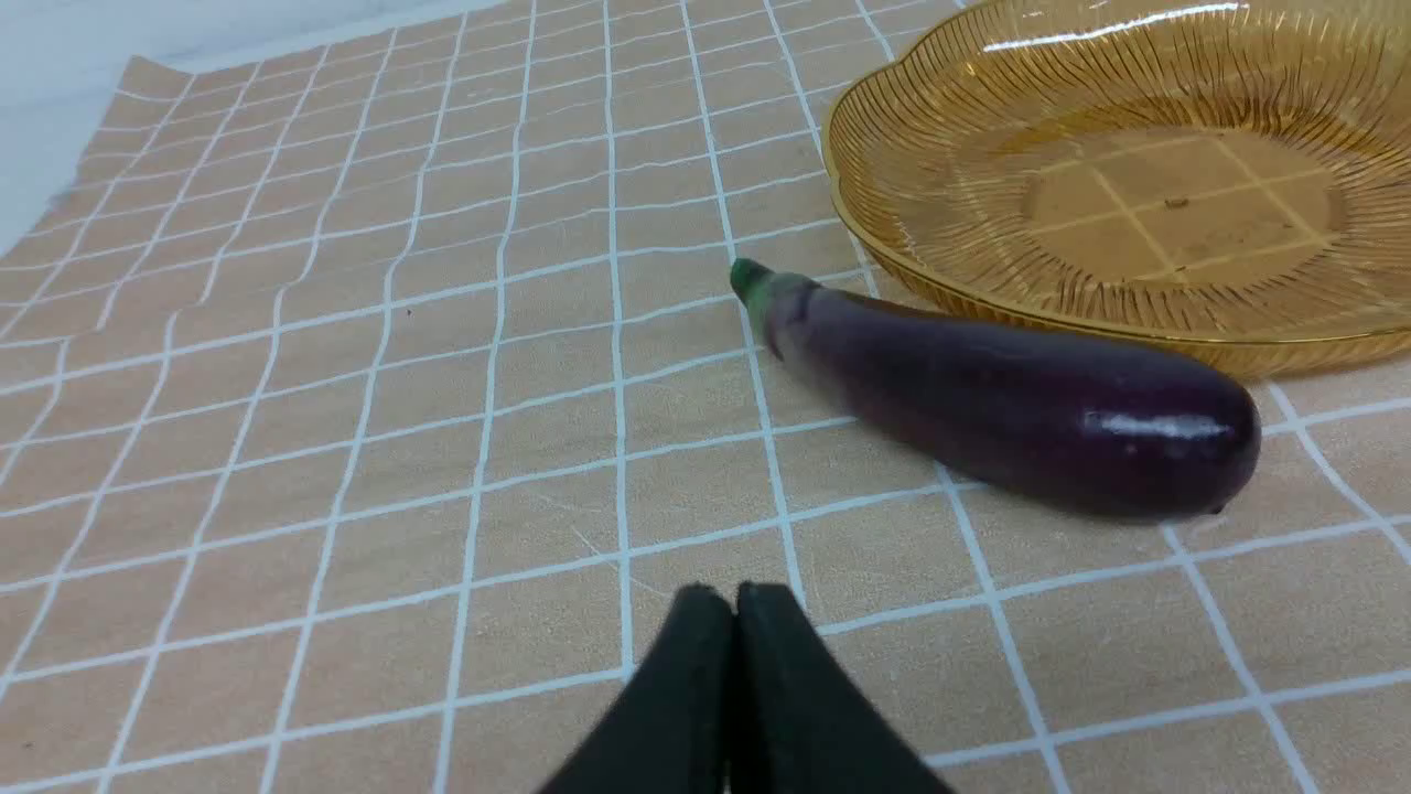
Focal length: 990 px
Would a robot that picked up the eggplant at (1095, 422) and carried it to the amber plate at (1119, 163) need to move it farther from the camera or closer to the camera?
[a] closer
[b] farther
[b] farther
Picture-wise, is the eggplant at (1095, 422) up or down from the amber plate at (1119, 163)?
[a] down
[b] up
[a] down
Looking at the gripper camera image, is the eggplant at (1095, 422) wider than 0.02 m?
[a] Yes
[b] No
[a] Yes
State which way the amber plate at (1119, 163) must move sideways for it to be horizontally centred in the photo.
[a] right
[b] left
[b] left
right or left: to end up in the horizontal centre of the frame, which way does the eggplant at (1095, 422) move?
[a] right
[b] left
[b] left
